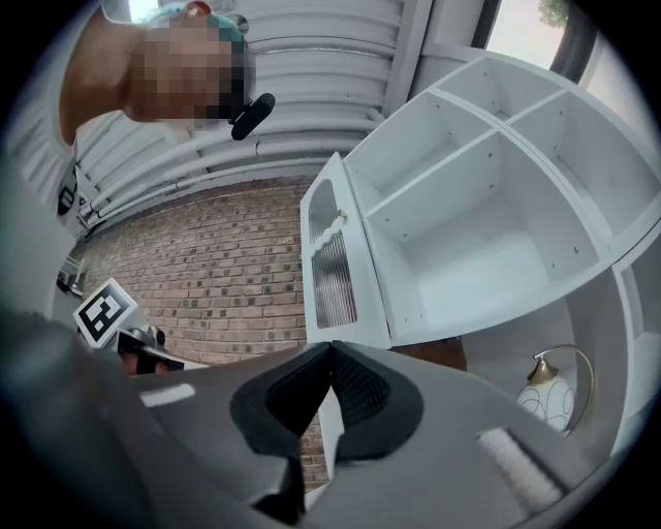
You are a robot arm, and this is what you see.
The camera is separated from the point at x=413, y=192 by 13.0 in.
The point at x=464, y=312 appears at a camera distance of 14.2 in.
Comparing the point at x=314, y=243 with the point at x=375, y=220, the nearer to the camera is the point at x=375, y=220.
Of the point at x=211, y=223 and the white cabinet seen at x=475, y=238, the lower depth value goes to the white cabinet seen at x=475, y=238.
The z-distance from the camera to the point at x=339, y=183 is 19.0 in.
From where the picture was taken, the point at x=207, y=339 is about 24.9 in away.
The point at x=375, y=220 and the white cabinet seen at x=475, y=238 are 12.4 in apart.
